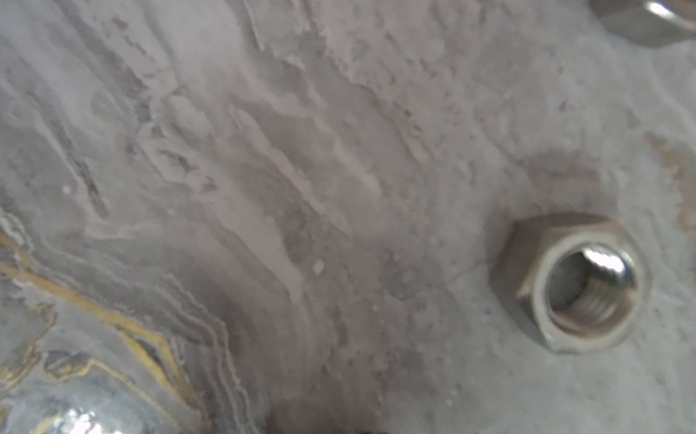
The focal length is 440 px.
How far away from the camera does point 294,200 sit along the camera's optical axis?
90mm

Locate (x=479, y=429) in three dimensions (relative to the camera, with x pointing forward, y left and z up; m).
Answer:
(0.105, -0.028, -0.044)

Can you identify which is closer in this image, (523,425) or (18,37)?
(18,37)

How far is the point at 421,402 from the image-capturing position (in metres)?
0.101

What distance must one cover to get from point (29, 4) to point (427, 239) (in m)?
0.090

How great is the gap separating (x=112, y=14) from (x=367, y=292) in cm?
7.3

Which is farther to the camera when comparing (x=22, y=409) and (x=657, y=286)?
(x=657, y=286)

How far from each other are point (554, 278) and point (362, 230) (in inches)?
1.67

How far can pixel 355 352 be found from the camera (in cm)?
9.7

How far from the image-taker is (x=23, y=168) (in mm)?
80

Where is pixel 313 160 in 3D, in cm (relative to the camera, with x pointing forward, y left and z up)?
(8.9, 0.8, 1.1)

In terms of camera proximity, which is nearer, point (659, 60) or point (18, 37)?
point (18, 37)

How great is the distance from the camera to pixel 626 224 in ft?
0.339

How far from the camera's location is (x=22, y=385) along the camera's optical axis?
0.086 meters

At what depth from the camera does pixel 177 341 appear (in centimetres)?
9.0

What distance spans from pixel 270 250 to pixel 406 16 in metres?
0.052

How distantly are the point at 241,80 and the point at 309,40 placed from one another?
0.015 meters

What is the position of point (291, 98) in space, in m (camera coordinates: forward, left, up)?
(0.087, 0.012, 0.022)

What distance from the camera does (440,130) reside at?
0.305 ft

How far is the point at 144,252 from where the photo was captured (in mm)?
86

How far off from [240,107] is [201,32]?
1.5cm
